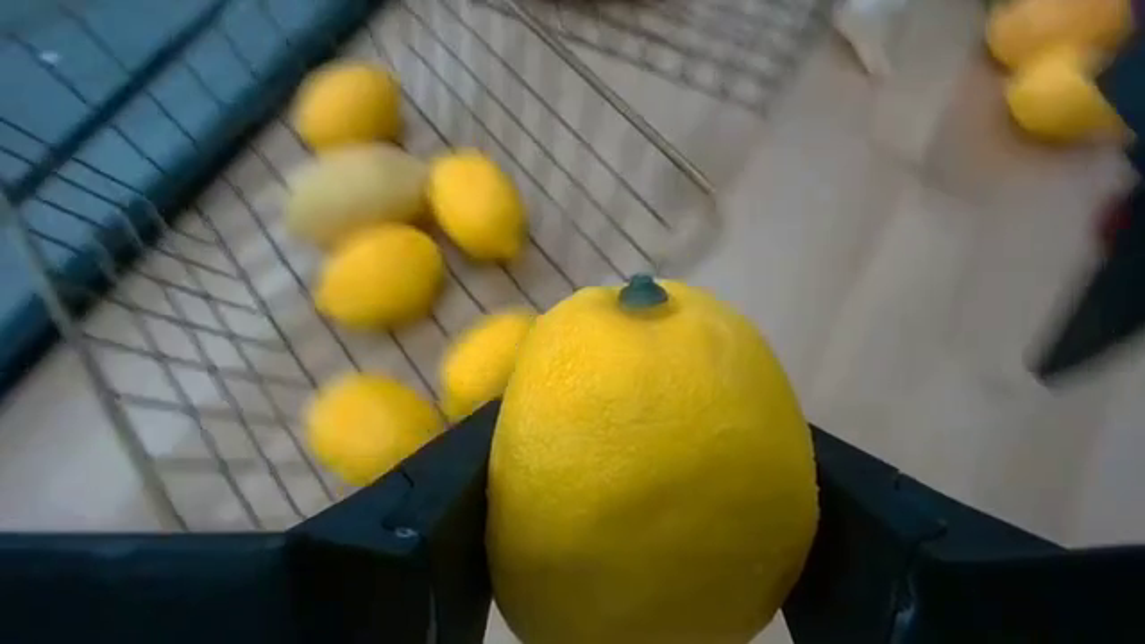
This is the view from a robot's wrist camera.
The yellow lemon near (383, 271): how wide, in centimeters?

About 6.5 centimeters

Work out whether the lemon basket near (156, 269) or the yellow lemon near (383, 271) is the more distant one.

The lemon basket

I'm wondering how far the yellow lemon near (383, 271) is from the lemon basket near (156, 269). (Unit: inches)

About 6.9 inches

